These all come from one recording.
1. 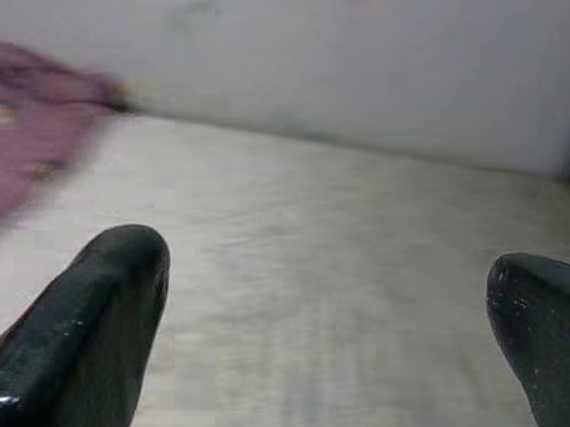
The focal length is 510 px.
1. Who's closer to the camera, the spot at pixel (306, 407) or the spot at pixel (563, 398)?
spot at pixel (563, 398)
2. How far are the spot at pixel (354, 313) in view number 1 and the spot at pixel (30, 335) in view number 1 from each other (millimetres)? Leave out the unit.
721
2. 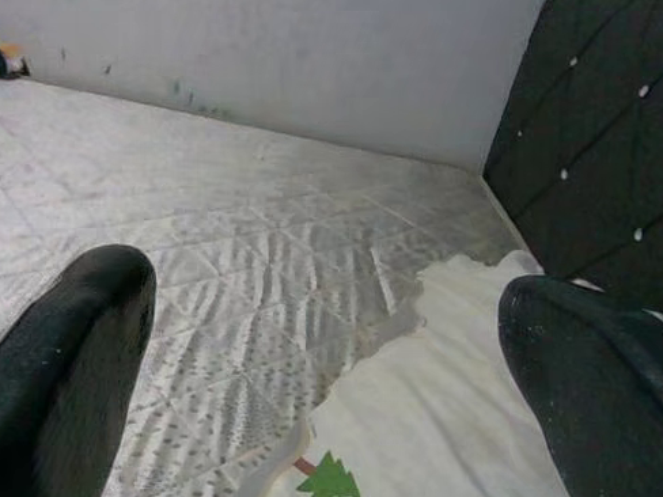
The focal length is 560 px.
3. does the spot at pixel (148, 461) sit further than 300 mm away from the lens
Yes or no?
yes
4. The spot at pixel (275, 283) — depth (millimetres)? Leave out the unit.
834
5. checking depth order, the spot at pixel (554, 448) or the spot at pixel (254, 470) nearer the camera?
spot at pixel (554, 448)
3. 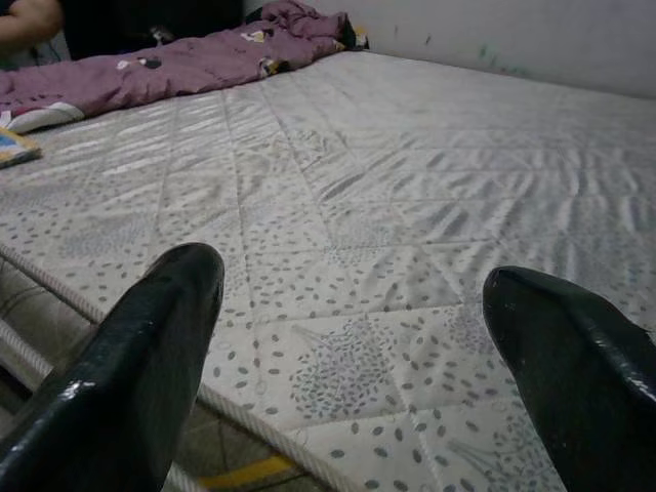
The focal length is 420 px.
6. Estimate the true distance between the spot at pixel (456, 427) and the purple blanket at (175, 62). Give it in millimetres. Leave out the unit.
1121
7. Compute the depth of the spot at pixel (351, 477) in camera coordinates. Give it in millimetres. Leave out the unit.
251
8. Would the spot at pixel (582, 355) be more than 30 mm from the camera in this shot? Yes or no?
yes
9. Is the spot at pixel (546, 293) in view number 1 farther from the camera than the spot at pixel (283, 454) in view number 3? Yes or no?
no
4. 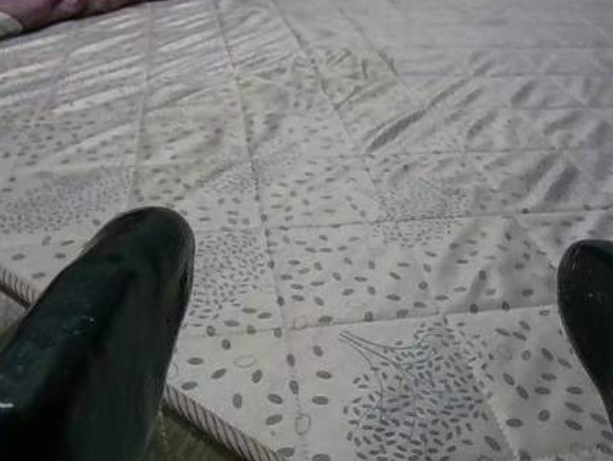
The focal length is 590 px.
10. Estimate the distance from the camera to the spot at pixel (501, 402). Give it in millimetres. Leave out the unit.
306
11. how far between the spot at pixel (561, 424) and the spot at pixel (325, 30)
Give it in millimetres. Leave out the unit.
655
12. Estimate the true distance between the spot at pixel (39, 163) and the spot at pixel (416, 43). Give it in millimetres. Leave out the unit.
506
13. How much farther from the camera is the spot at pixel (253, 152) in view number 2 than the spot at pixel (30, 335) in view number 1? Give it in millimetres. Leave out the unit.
1233
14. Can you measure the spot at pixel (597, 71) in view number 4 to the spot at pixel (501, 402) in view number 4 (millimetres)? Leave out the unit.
576
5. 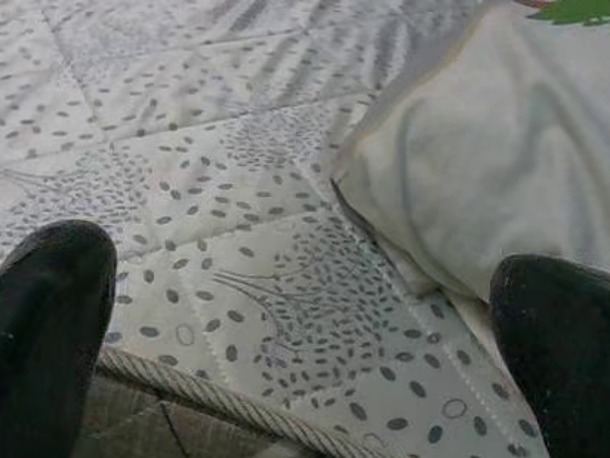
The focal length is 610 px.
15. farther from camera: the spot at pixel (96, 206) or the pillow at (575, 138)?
spot at pixel (96, 206)
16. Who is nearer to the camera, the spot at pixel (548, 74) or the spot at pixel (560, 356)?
spot at pixel (560, 356)
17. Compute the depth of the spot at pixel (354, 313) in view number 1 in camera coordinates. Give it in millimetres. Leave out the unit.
759
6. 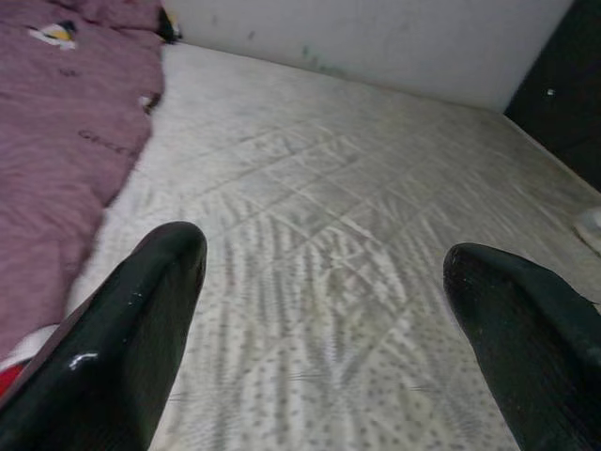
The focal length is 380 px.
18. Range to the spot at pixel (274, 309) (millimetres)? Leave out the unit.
503
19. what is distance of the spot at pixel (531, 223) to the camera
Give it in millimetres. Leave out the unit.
891
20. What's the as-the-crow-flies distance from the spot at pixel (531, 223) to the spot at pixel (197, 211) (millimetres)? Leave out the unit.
763
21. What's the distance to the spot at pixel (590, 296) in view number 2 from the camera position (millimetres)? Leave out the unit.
87
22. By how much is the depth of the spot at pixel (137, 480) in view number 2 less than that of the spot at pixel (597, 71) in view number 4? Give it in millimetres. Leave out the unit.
221
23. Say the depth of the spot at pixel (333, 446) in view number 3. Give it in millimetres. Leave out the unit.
267
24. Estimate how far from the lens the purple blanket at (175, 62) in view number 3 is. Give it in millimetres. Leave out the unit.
1088
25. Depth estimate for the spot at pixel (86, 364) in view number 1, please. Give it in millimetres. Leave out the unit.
64
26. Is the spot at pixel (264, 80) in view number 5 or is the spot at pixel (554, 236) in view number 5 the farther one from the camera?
spot at pixel (264, 80) in view number 5
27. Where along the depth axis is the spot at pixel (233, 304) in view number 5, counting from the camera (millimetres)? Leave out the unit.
293
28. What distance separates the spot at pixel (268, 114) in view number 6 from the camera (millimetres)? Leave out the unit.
948
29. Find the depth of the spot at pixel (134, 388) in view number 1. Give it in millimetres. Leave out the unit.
88
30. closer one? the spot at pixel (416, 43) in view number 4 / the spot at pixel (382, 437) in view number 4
spot at pixel (382, 437) in view number 4
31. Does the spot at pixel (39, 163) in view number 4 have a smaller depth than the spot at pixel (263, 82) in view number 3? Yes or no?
yes
